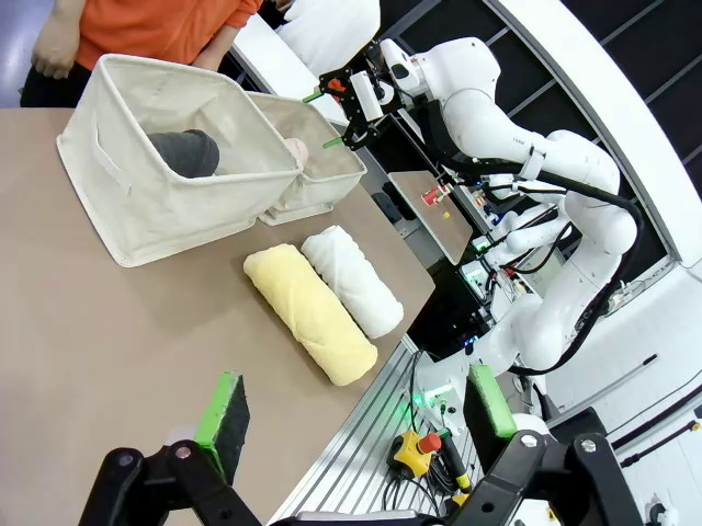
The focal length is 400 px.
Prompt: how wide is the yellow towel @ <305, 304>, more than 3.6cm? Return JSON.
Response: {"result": true}

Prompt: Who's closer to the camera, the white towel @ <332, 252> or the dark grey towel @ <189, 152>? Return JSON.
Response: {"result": "dark grey towel"}

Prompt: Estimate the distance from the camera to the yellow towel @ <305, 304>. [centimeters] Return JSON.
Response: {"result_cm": 52.7}

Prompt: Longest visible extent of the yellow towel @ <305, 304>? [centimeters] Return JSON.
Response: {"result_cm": 21.2}

